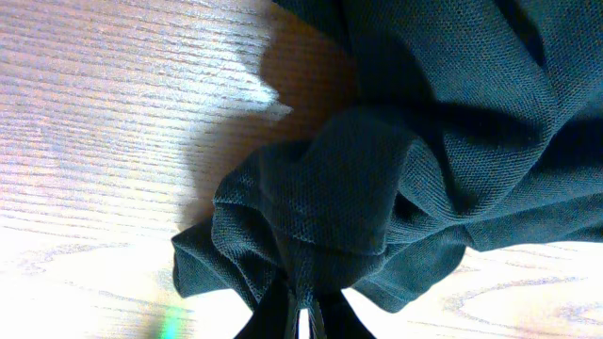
Input: Ranking point 326,219 and point 29,62 by distance from the camera, which comes out farther?
A: point 326,219
B: point 29,62
Output: B
Input: how far away is point 558,157 from the camera in this shot
A: 12.9 centimeters
B: 40.5 centimeters
C: 22.9 centimeters
D: 7.3 centimeters
Output: A
Input: Give me the depth of point 140,71.
A: 12.2 centimeters
B: 17.8 centimeters
Output: A
Input: What's the z-distance of point 98,297 from the camera?
A: 22.0 centimeters
B: 3.1 centimeters
C: 11.4 centimeters
D: 5.9 centimeters
Output: A
Input: Nearer to camera: point 138,234, or point 74,65?
A: point 74,65
B: point 138,234
Output: A
